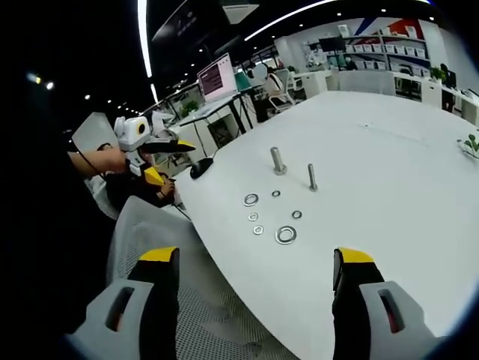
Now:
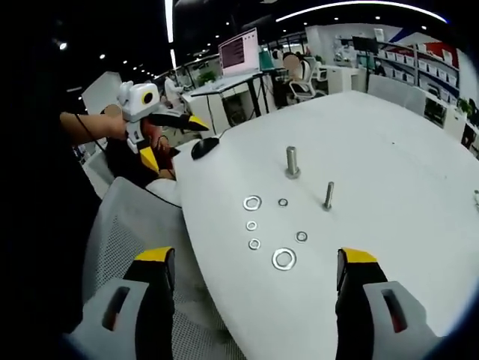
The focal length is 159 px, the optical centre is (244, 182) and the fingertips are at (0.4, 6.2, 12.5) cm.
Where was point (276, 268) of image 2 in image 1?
[280, 243]
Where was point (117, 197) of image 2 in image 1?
[130, 215]
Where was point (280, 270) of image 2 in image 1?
[283, 244]
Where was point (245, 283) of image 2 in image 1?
[256, 263]
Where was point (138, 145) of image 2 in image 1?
[141, 168]
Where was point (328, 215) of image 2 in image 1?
[316, 194]
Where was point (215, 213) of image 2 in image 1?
[221, 215]
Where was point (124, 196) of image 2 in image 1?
[136, 213]
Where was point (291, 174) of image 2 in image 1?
[279, 171]
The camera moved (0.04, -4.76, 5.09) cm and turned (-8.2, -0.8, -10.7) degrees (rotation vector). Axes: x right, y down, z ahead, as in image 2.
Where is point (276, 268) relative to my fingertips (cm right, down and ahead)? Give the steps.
Match in image 1: (280, 243)
Lens distortion: too large to triangulate
Estimated depth ≈ 20.0 cm
Right of the camera ≈ 4.6 cm
Down from the camera ≈ 12.1 cm
Offset = (right, down, depth) - fingertips = (4.6, 12.1, 20.0) - (0.4, 6.2, 12.5) = (4.2, 5.9, 7.5) cm
Would the fingertips close on that exact spot? no
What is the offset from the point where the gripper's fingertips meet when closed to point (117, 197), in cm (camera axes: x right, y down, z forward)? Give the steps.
Match in image 1: (130, 215)
Lens distortion: too large to triangulate
Estimated depth ≈ 20.9 cm
Right of the camera ≈ -21.8 cm
Down from the camera ≈ 2.5 cm
Offset = (right, down, depth) - fingertips = (-21.8, 2.5, 20.9) - (0.4, 6.2, 12.5) = (-22.2, -3.7, 8.4) cm
Would the fingertips close on that exact spot? no
